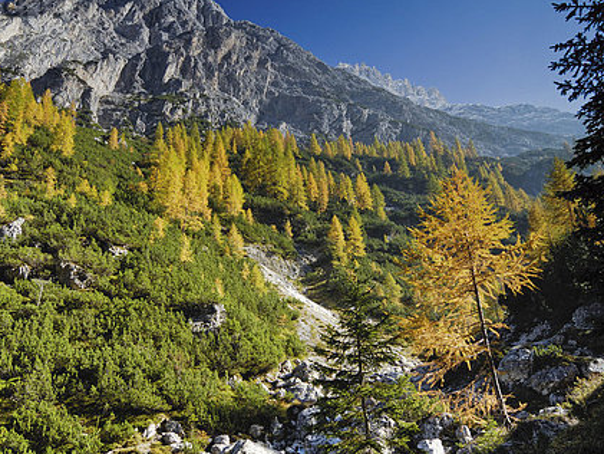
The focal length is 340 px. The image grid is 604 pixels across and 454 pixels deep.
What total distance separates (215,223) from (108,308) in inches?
881

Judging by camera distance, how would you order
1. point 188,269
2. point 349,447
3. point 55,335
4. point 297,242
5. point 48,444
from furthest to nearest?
point 297,242
point 188,269
point 55,335
point 48,444
point 349,447

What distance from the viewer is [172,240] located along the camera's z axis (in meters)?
32.4

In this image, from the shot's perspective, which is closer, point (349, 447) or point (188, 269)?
point (349, 447)

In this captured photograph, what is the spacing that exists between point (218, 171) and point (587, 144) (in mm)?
54132

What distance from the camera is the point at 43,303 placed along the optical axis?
19.0 m

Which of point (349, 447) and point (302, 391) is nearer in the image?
point (349, 447)

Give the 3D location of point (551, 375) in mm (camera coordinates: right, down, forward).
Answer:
(9920, 5993, 14020)

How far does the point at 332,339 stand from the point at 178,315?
1417cm

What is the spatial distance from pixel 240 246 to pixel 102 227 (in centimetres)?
1522

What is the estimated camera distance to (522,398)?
1430 cm

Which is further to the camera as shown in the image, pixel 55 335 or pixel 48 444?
pixel 55 335

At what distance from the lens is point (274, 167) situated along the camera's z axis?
64.6m

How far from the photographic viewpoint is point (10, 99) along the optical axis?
51.5 metres

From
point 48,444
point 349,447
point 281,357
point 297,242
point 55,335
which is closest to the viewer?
point 349,447

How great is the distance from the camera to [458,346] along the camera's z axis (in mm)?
9219

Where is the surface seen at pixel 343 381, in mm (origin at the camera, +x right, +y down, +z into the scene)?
(1241, 4762, 10389)

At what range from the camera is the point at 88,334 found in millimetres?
18009

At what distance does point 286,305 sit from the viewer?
104ft

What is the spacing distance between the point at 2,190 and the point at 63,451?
28.9 m

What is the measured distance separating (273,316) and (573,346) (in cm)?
1914

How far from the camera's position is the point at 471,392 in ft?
30.2

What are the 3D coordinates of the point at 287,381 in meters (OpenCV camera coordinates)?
(-0.95, 9.54, 20.63)
